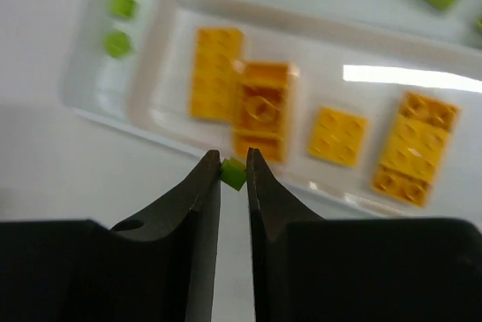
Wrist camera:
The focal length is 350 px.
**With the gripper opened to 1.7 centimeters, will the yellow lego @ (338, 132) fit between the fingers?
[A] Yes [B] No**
B

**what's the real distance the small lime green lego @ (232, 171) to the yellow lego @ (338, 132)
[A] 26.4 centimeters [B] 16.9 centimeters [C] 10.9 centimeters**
C

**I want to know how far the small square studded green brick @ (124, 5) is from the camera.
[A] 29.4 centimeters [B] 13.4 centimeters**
A

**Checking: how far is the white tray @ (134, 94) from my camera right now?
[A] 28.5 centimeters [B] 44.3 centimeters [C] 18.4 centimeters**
A

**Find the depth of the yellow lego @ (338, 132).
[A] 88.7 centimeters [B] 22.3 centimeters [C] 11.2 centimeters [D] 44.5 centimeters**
B

